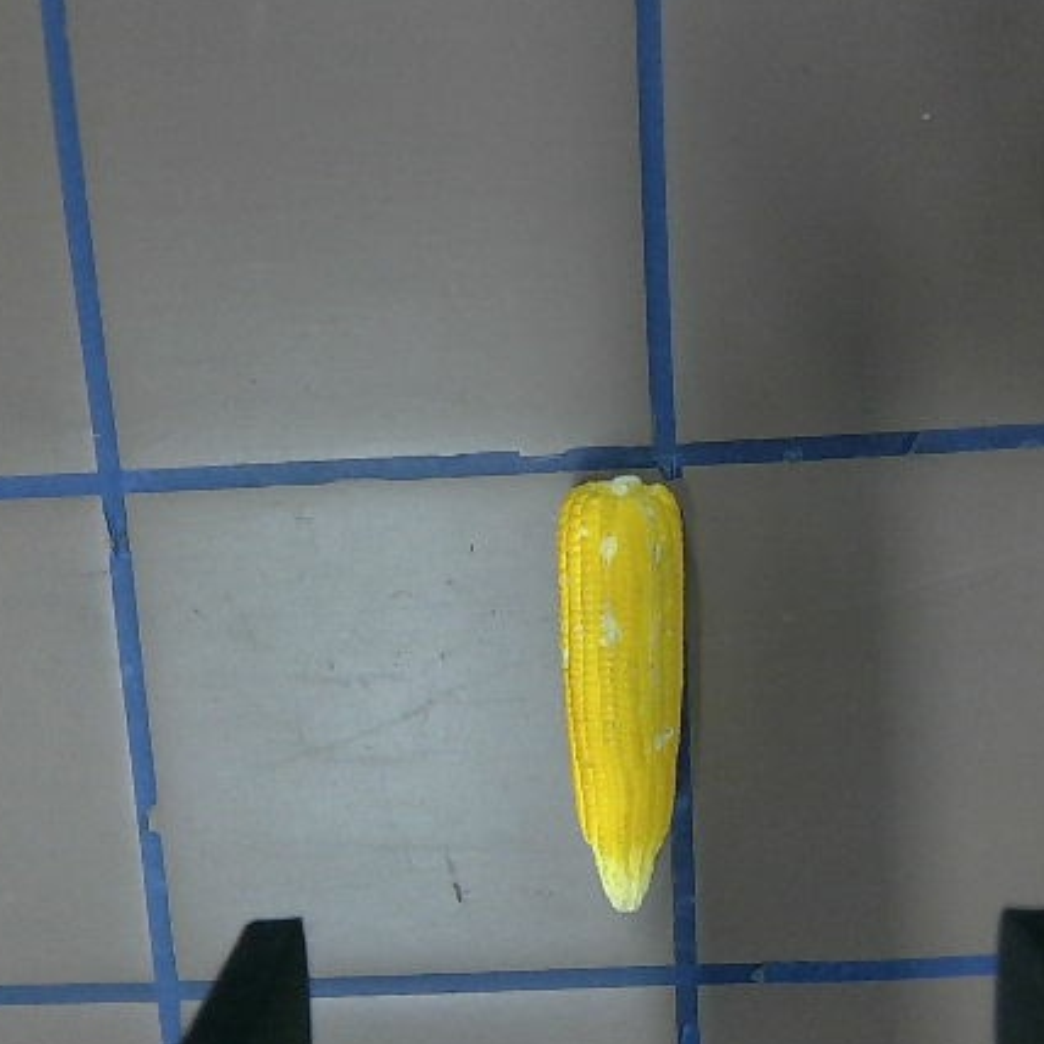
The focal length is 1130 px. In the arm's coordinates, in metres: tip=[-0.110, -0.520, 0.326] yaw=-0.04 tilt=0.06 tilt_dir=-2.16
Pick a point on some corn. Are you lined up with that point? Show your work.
Corn: at (623, 542)
Where the gripper would land: (610, 574)
Gap right in the picture ~ 0.005 m
Gap up in the picture ~ 0.012 m
Picture right, in the arm's axes = (cos(yaw), sin(yaw)) = (cos(-0.04), sin(-0.04)) = (0.999, -0.040)
Picture up, in the arm's axes = (-sin(yaw), cos(yaw)) = (0.040, 0.999)
Move = gap right * picture right + gap up * picture up = 0.005 * (0.999, -0.040) + 0.012 * (0.040, 0.999) = (0.005, 0.012) m
Goal = tip + move = (-0.110, -0.520) + (0.005, 0.012) = (-0.105, -0.508) m
Length of the move = sqrt(0.005**2 + 0.012**2) = 0.013 m
Lined up (within 0.02 m)? 0.013 < 0.02, so yes
